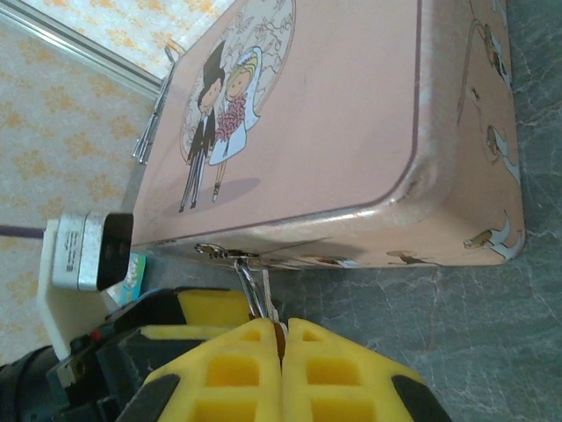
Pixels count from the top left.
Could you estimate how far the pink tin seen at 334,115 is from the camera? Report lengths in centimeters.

around 11.6 centimeters

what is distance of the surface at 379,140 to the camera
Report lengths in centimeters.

around 9.6 centimeters

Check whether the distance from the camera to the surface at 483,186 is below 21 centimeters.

yes

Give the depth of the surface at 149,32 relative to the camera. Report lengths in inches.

around 25.1 inches

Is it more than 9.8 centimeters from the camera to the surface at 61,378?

yes

